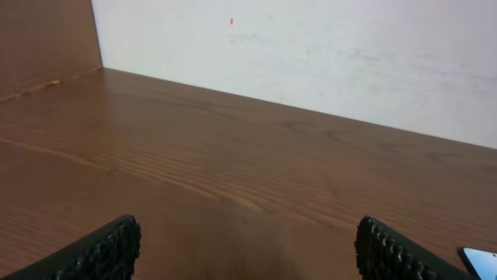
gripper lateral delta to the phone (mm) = 265 to the right
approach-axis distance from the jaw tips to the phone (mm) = 129
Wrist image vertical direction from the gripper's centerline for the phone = down
